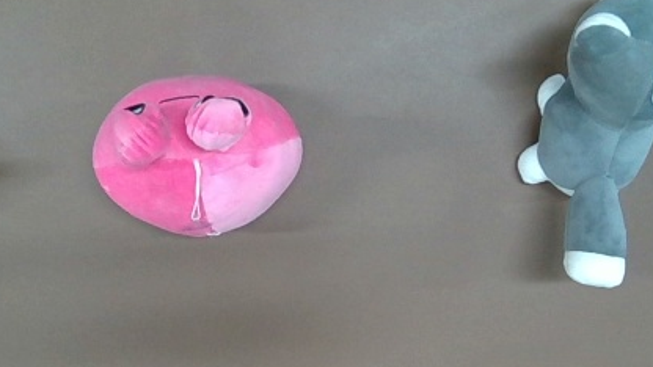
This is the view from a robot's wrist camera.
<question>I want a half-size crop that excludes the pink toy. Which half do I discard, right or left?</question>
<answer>left</answer>
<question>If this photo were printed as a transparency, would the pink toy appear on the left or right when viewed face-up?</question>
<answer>left</answer>
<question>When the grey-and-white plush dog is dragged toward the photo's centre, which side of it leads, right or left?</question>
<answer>left</answer>
